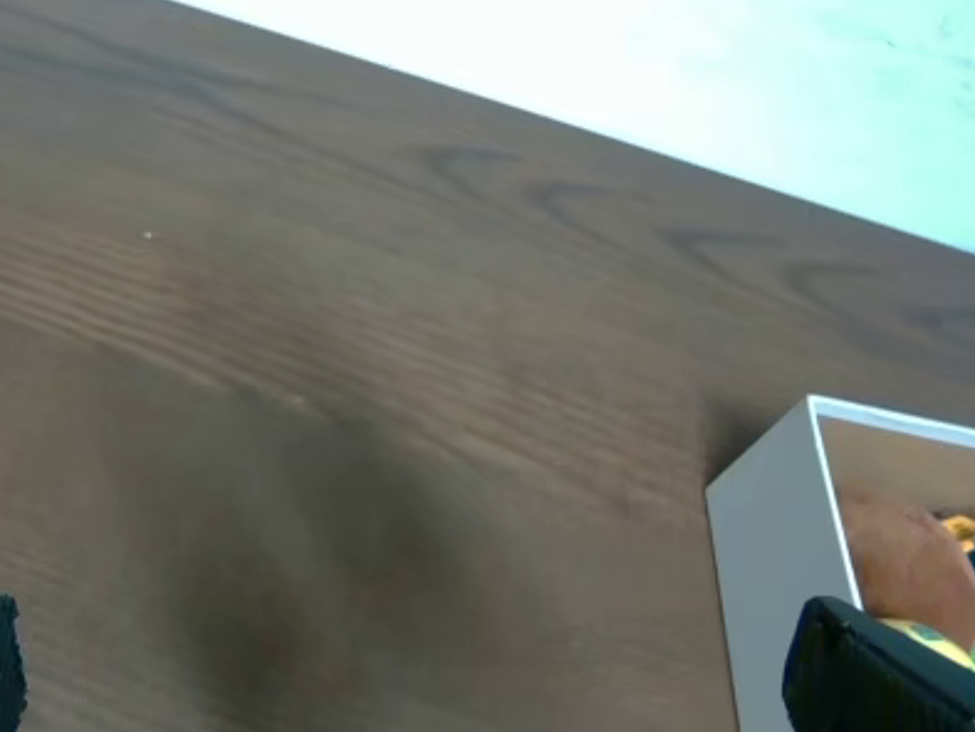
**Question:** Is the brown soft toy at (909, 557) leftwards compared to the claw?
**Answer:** No.

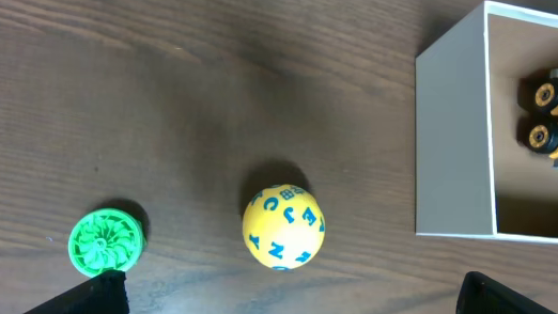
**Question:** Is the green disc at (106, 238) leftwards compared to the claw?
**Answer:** Yes.

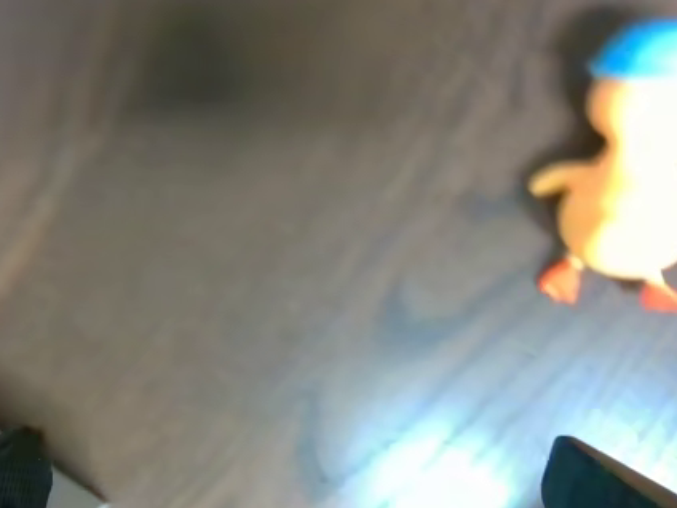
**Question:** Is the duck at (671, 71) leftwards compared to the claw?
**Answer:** No.

